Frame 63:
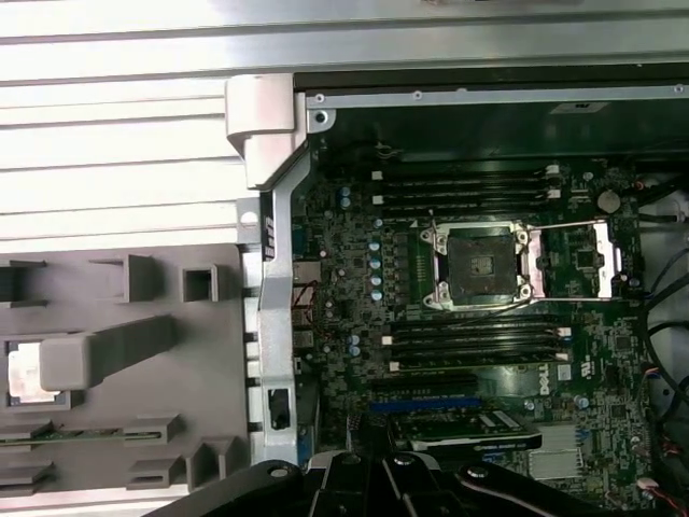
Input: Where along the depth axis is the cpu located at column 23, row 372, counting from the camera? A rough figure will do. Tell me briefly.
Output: The depth is 35 cm.
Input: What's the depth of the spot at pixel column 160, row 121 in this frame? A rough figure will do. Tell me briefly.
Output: 38 cm from the camera.
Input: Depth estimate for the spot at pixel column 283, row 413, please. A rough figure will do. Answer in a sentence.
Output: The camera is 21 cm from the spot at pixel column 283, row 413.
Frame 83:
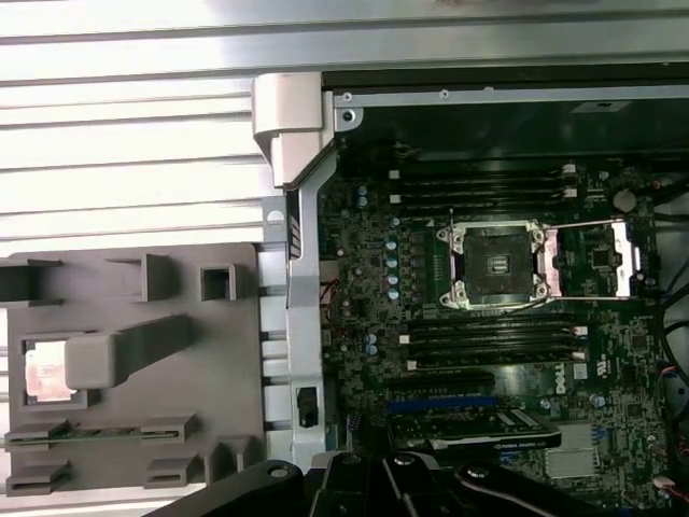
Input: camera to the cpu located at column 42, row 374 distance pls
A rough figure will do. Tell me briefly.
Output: It's 35 cm away.
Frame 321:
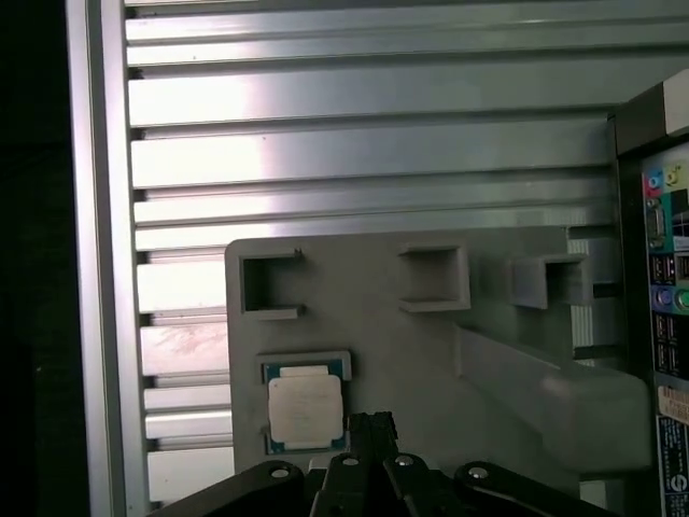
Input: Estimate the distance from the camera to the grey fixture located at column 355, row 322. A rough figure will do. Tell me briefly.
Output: Looks like 27 cm.
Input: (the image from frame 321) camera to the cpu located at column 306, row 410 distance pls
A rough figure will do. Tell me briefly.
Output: Close to 25 cm.
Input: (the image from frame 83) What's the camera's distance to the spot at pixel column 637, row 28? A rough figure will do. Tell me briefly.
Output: I'd say 39 cm.
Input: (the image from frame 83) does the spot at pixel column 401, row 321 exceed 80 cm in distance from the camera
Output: no
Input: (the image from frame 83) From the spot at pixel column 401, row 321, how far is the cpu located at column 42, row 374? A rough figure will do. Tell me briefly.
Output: It comes to 30 cm.
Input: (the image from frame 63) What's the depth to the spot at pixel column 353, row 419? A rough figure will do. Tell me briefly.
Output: About 36 cm from the camera.
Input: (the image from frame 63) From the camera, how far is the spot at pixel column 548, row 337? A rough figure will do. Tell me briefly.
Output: Close to 36 cm.
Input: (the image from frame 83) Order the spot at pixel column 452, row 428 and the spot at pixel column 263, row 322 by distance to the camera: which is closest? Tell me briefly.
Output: It's the spot at pixel column 452, row 428.
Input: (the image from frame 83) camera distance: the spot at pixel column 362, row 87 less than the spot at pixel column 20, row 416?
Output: yes
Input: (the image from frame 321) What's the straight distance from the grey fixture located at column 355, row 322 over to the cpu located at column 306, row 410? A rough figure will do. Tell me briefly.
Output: Roughly 6 cm.
